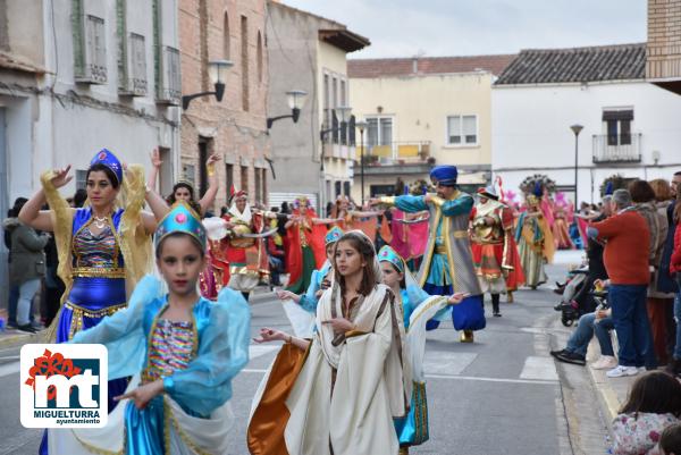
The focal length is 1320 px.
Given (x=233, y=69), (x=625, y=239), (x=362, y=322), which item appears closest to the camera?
(x=362, y=322)

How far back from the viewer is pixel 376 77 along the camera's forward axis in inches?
2788

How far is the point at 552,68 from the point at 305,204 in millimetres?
38490

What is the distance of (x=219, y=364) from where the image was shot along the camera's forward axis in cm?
565

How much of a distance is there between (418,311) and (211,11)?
2644 cm

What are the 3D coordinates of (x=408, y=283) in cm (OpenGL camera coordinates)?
(46, -38, -898)

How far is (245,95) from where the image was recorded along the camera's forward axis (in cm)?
3781

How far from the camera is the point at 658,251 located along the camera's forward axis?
40.1ft

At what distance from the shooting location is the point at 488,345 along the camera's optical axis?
15531mm

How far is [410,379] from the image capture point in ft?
24.8

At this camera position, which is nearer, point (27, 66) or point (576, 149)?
point (27, 66)

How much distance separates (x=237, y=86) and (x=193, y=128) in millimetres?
4360

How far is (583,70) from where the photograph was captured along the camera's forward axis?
62125mm

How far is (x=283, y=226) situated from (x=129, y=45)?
18.1 ft

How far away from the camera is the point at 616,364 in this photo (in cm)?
1288

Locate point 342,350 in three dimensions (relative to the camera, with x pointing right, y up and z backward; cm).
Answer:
(1, -68, -735)

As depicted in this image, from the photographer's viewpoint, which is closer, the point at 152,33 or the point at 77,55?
the point at 77,55

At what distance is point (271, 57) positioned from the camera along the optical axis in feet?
162

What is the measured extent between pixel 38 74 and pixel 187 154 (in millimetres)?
9903

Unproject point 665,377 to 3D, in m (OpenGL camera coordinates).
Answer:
(1.61, -0.74, -6.55)

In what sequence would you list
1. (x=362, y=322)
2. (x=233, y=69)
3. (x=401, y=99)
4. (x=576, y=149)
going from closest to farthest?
(x=362, y=322) → (x=233, y=69) → (x=576, y=149) → (x=401, y=99)

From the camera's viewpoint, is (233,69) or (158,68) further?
(233,69)

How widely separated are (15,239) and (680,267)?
9.24 metres
